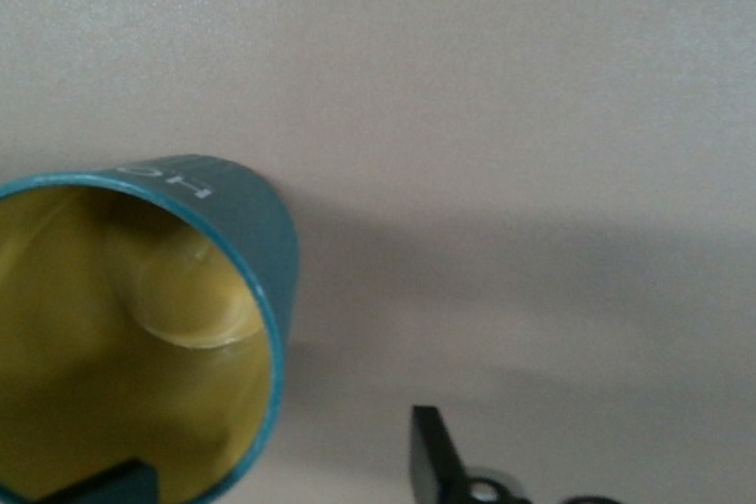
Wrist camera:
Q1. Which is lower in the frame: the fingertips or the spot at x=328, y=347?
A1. The fingertips

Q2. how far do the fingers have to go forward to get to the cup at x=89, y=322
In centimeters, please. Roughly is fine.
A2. 4 cm

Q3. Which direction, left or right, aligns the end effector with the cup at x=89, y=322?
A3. Left

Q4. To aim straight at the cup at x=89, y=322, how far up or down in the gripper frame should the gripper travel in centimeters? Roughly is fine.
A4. Up: 2 cm

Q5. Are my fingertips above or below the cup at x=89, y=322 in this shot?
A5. Below

